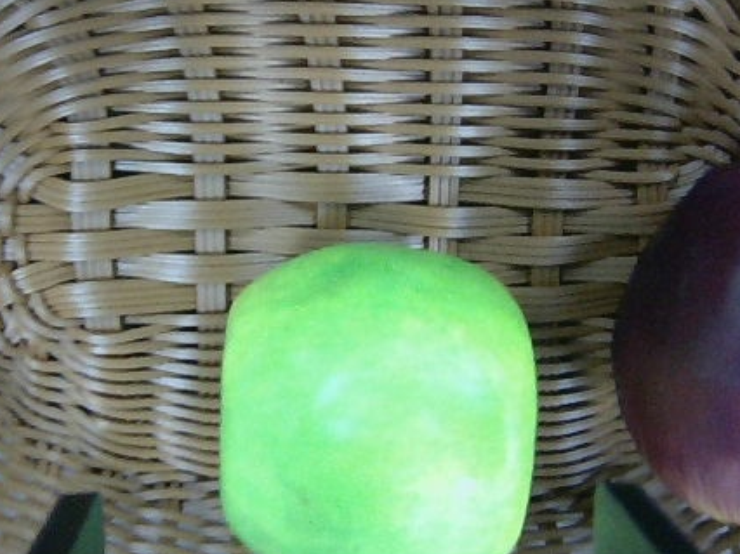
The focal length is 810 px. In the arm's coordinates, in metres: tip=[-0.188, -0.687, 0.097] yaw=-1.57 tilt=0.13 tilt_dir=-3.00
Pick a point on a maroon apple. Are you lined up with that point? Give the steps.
Maroon apple: at (726, 318)
Spot straight below the gripper: (342, 487)
Gap right in the picture: about 0.089 m
Gap up in the picture: about 0.027 m
Picture right, in the arm's axes = (cos(yaw), sin(yaw)) = (cos(-1.57), sin(-1.57)) = (0.001, -1.000)
Picture up, in the arm's axes = (-sin(yaw), cos(yaw)) = (1.000, 0.001)
Move = gap right * picture right + gap up * picture up = 0.089 * (0.001, -1.000) + 0.027 * (1.000, 0.001) = (0.027, -0.089) m
Target = tip + move = (-0.188, -0.687) + (0.027, -0.089) = (-0.161, -0.776) m
Length of the move = sqrt(0.027^2 + (-0.089)^2) = 0.093 m
Lined up (within 0.02 m)? 0.093 >= 0.02, so no
